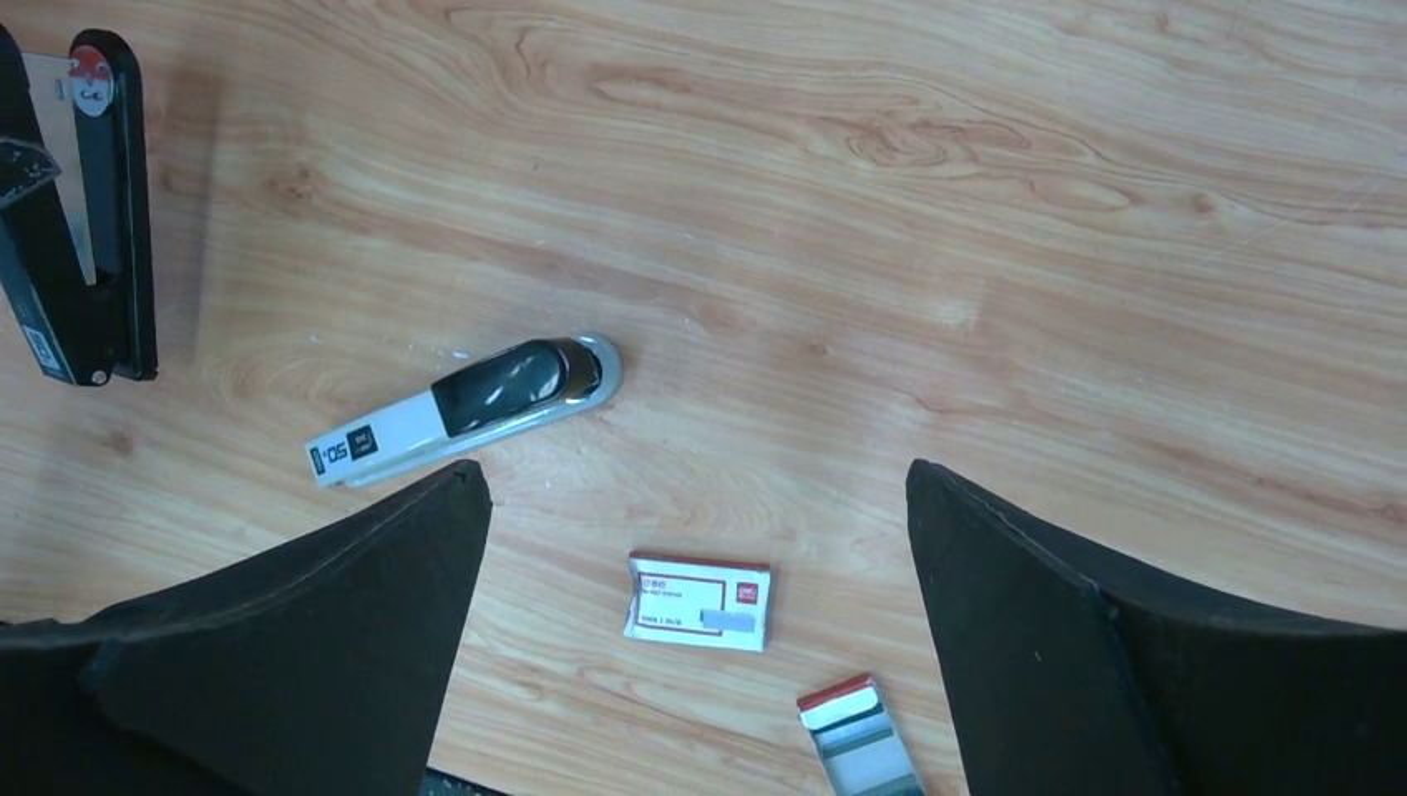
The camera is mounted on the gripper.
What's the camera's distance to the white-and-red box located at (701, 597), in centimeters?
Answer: 33.7
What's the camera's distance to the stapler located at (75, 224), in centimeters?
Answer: 30.9
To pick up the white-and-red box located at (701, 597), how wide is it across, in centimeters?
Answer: 4.0
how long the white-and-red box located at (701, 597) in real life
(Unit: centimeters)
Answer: 6.4
